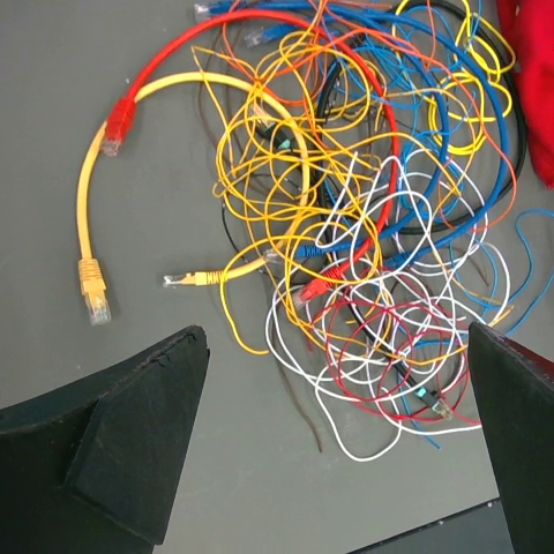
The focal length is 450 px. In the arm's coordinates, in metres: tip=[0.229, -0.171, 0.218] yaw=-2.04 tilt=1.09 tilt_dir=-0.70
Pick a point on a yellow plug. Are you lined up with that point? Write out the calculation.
Yellow plug: at (89, 270)
Going straight down, the gripper lands at: (227, 345)
Error right in the picture ≈ -0.094 m
Error up in the picture ≈ 0.046 m
Picture right, in the arm's axes = (cos(yaw), sin(yaw)) = (cos(-2.04), sin(-2.04)) = (-0.452, -0.892)
Picture up, in the arm's axes = (-sin(yaw), cos(yaw)) = (0.892, -0.452)
Move = error right · picture right + error up · picture up = -0.094 · (-0.452, -0.892) + 0.046 · (0.892, -0.452) = (0.084, 0.063) m
Goal = tip + move = (0.229, -0.171) + (0.084, 0.063) = (0.313, -0.108) m
Length of the move = √(0.084² + 0.063²) = 0.105 m
Lined up (within 0.02 m)? 0.105 ≥ 0.02, so no
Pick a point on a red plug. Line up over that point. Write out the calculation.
Red plug: at (120, 120)
Going straight down, the gripper lands at: (227, 345)
Error right in the picture ≈ -0.083 m
Error up in the picture ≈ 0.148 m
Picture right, in the arm's axes = (cos(yaw), sin(yaw)) = (cos(-2.04), sin(-2.04)) = (-0.452, -0.892)
Picture up, in the arm's axes = (-sin(yaw), cos(yaw)) = (0.892, -0.452)
Move = error right · picture right + error up · picture up = -0.083 · (-0.452, -0.892) + 0.148 · (0.892, -0.452) = (0.170, 0.007) m
Goal = tip + move = (0.229, -0.171) + (0.170, 0.007) = (0.399, -0.164) m
Length of the move = √(0.170² + 0.007²) = 0.170 m
Lined up to begin with (within 0.02 m)? 0.170 ≥ 0.02, so no
